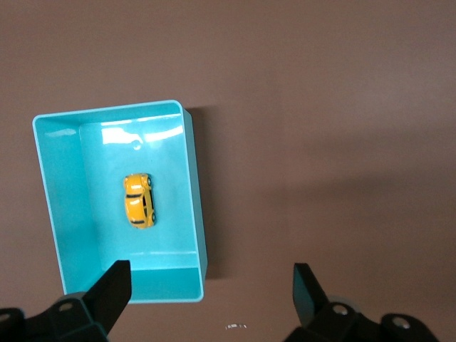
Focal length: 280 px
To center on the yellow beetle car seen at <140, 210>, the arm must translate left.
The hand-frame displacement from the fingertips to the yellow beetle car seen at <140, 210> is 153 mm to the left, 33 mm down and 332 mm forward.
